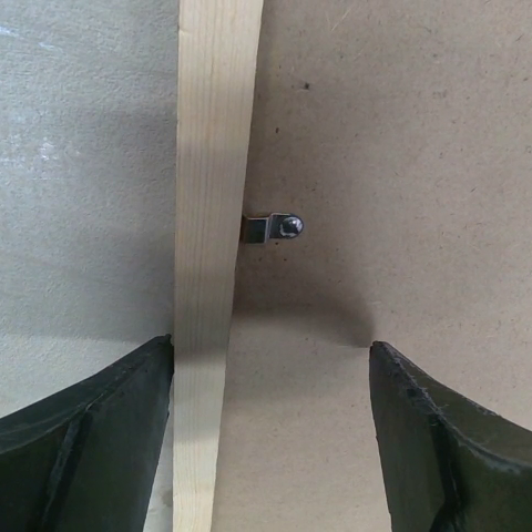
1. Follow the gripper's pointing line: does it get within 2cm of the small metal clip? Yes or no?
no
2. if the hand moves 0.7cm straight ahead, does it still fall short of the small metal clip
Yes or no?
yes
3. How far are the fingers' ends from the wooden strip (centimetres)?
about 9.1cm
